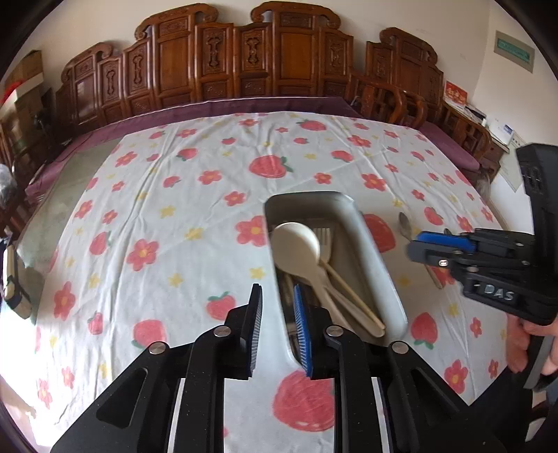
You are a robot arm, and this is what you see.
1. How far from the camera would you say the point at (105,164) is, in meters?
About 0.42 m
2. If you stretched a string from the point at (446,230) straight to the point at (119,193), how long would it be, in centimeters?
About 64 cm
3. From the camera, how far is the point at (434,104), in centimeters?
About 105 cm
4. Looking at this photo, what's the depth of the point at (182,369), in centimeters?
About 7 cm
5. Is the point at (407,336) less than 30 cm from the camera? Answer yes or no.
Yes
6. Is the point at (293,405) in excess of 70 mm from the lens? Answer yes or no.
Yes
